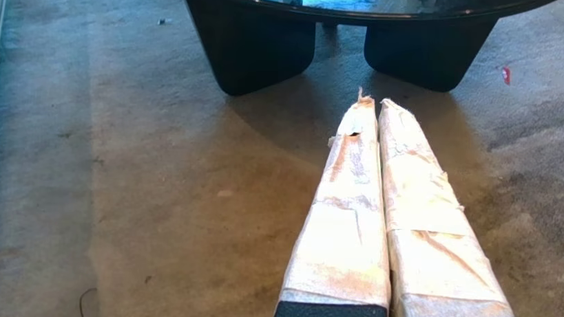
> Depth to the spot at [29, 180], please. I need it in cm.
about 91.9 centimetres
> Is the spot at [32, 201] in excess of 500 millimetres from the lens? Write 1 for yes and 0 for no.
1
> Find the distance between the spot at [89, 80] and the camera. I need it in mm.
about 1100 millimetres
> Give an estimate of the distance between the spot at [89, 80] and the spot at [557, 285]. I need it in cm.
about 108.7 centimetres
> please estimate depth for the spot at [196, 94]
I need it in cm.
about 106.3 centimetres
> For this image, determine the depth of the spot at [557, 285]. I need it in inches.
about 29.3 inches
